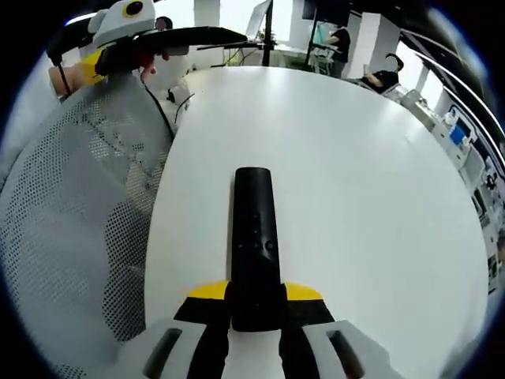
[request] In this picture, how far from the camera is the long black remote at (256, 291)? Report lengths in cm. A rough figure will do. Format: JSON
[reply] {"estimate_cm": 10}
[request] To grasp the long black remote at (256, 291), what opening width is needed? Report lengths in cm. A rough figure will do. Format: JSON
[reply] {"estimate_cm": 4}
